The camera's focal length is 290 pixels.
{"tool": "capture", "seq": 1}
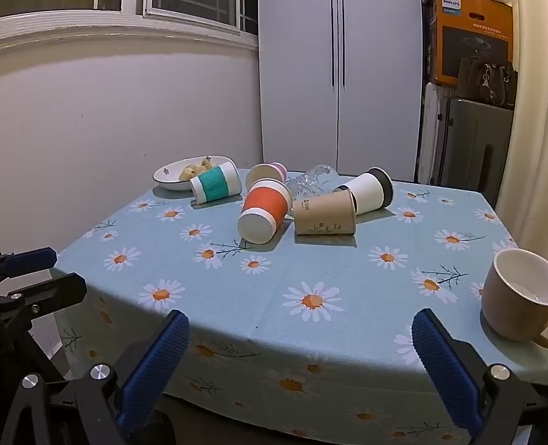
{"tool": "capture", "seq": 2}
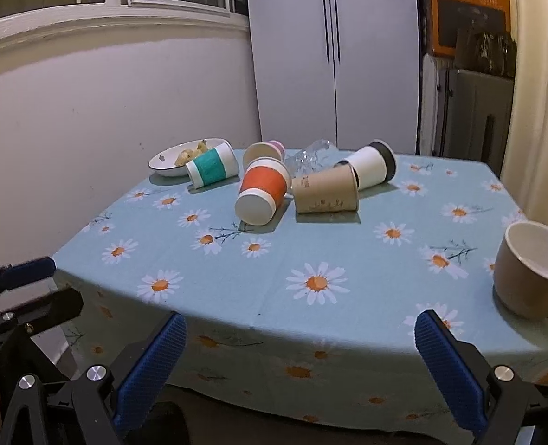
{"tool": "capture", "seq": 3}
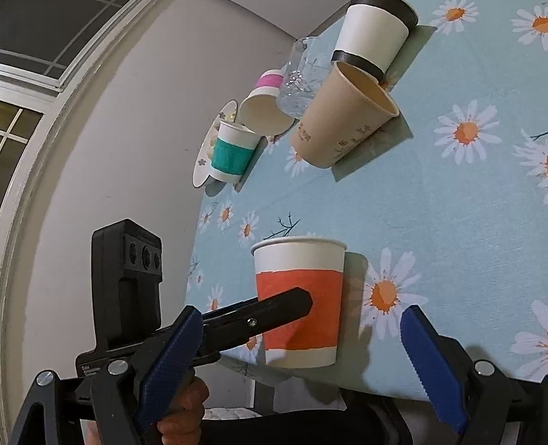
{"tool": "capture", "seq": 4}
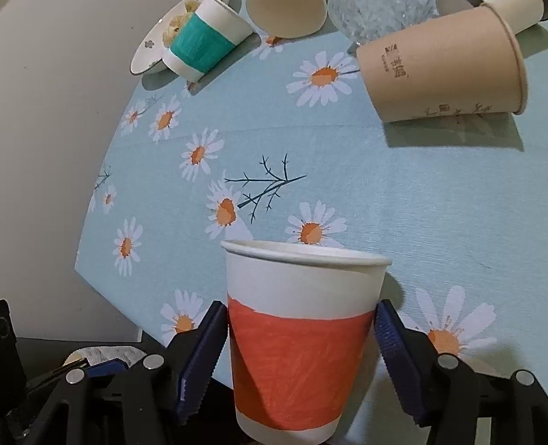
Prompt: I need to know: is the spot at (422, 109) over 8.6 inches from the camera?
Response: No.

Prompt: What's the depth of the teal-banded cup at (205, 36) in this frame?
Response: The camera is 9.6 inches from the teal-banded cup at (205, 36).

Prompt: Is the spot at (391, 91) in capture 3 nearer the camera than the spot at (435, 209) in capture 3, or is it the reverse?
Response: Should be the spot at (435, 209) in capture 3.

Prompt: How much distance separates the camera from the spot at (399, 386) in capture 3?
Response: Somewhere near 6.0 inches.

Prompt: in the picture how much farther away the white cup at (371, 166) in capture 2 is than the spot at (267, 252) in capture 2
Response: Close to 3.2 inches.

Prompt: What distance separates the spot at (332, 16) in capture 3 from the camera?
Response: About 50.1 inches.

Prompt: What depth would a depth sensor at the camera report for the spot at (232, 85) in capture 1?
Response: 57.3 inches, roughly.

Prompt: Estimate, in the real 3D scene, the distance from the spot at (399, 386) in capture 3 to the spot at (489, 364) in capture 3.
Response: Somewhere around 4.4 inches.

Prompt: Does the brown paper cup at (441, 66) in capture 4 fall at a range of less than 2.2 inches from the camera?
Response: No.

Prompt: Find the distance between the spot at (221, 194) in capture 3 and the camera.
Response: Looks like 21.5 inches.

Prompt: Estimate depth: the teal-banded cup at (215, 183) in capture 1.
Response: Roughly 21.5 inches.

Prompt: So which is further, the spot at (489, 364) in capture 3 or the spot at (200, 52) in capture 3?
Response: The spot at (200, 52) in capture 3 is the more distant one.

